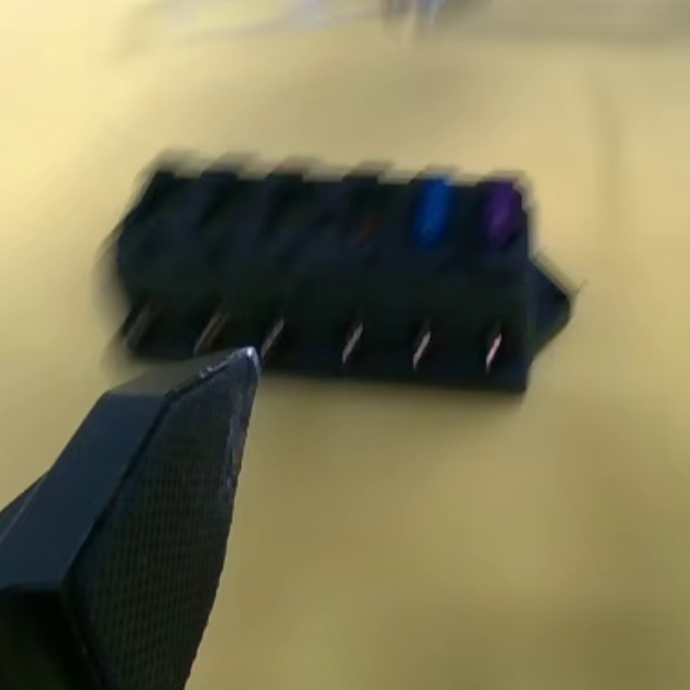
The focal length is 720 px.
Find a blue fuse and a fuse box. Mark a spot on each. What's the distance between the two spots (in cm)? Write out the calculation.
Blue fuse: pixel (431, 211), depth ≈ 15.3 cm
Fuse box: pixel (334, 282), depth ≈ 14.7 cm
Gap across the image ≈ 2.5 cm
Depth gap = 15.3 − 14.7 = 0.6 cm
Straight-line distance = √(gap across the image² + depth gap²) = √(2.5² + 0.6²) = 2.6 cm
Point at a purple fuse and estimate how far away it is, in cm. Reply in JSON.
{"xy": [498, 211], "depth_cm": 15.1}
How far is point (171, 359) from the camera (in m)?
0.16
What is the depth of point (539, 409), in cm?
15.6
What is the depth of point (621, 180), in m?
0.20
